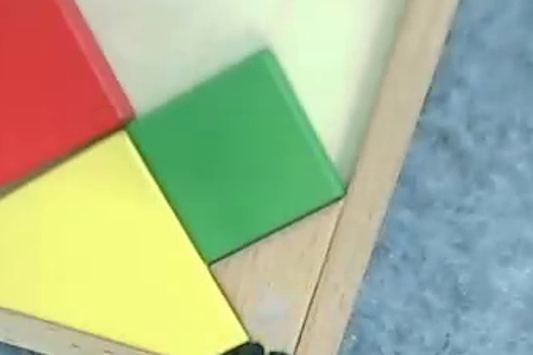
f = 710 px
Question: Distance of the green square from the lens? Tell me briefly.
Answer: Estimated at 15.3 cm.

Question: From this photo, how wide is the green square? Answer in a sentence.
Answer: I'd put it at 3.6 cm.

